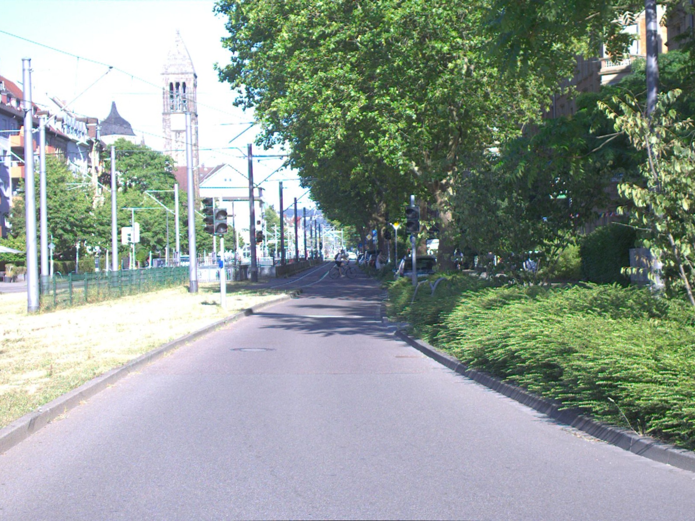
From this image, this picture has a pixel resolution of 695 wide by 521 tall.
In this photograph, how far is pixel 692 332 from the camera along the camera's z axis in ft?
43.2

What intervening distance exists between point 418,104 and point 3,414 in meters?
30.5

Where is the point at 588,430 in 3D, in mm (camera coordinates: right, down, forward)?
(2118, 1488, 13070)

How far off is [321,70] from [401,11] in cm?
530

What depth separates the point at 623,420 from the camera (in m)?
12.4

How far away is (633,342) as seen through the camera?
12.5 m

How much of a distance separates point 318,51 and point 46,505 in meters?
38.8

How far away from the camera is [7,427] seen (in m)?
13.2

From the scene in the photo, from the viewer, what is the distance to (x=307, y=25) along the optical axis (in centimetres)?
4365

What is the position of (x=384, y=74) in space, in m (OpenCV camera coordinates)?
(1.12, -5.57, 44.96)

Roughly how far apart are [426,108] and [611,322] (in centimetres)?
2893

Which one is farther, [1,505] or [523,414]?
[523,414]

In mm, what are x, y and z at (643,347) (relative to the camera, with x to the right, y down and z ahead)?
(2517, 738, 12664)

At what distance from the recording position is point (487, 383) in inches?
723

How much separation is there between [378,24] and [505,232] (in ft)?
74.2

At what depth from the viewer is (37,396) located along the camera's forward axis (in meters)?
16.2

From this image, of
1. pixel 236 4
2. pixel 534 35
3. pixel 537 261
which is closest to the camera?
pixel 534 35

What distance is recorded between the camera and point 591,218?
2557cm

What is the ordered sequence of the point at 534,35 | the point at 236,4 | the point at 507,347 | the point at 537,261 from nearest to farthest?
the point at 507,347
the point at 534,35
the point at 537,261
the point at 236,4

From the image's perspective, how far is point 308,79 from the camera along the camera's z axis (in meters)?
47.5

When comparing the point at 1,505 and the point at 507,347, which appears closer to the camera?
the point at 1,505

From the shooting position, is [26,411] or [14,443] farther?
[26,411]

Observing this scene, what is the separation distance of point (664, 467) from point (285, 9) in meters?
35.9
